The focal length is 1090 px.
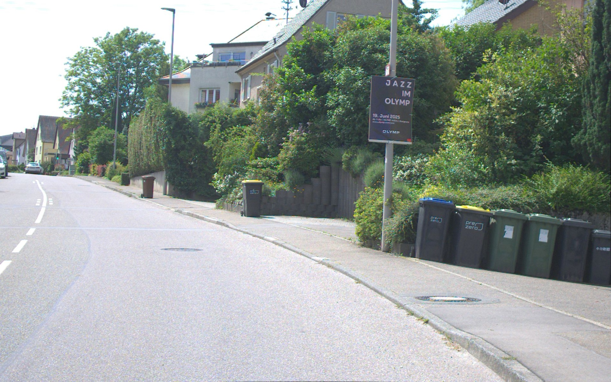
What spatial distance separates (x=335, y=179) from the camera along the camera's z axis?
33871mm

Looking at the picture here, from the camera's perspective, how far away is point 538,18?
4305cm

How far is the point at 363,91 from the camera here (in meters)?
32.2

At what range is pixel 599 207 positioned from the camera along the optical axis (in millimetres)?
19249

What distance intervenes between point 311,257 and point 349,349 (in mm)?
10234

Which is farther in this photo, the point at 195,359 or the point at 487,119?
the point at 487,119

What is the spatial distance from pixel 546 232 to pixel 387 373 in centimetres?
1041

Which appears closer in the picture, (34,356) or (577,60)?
(34,356)

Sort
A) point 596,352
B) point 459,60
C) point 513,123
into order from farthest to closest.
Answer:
point 459,60, point 513,123, point 596,352

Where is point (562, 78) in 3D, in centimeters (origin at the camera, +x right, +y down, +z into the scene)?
(508, -211, 2137)

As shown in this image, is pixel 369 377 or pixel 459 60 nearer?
pixel 369 377

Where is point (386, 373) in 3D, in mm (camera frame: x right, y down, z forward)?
(652, 1463, 8615)

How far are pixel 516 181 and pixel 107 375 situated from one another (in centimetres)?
1333

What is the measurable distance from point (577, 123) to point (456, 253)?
13.4 ft

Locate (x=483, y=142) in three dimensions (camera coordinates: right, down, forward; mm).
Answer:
(3499, -866, 21234)

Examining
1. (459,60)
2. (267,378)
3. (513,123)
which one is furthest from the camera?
(459,60)

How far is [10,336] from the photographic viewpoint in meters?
10.4

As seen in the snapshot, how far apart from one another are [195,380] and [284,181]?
2641 cm

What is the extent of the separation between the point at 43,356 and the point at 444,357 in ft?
11.2

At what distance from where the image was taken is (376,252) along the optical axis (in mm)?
20571

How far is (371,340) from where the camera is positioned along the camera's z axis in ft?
34.0

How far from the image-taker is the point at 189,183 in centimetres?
4896

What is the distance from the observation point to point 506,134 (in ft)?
68.3
